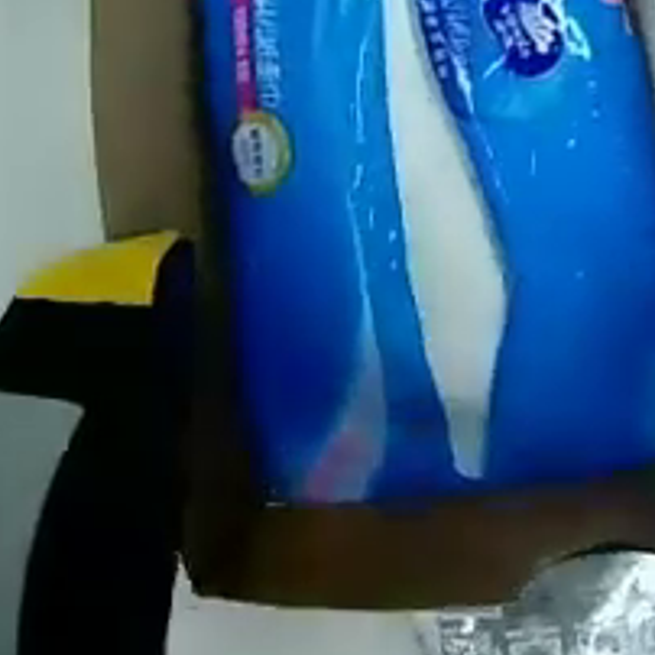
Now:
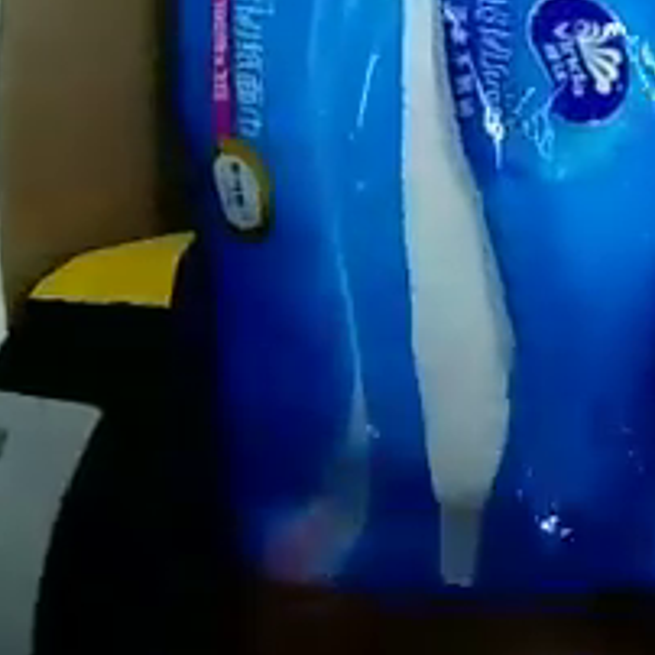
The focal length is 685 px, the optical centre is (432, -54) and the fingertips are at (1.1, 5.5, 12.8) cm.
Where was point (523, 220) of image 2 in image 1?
[497, 153]
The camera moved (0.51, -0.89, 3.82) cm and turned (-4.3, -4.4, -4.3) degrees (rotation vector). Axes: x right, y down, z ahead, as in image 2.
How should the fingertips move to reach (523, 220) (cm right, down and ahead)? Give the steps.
In image 1: (497, 153)
Lens distortion: too large to triangulate
Depth ≈ 9.8 cm
Right of the camera ≈ 1.4 cm
Down from the camera ≈ 4.2 cm
Offset = (right, down, depth) − fingertips = (1.4, 4.2, 9.8) − (1.1, 5.5, 12.8) = (0.3, -1.3, -3.0) cm
Between the fingers? maybe
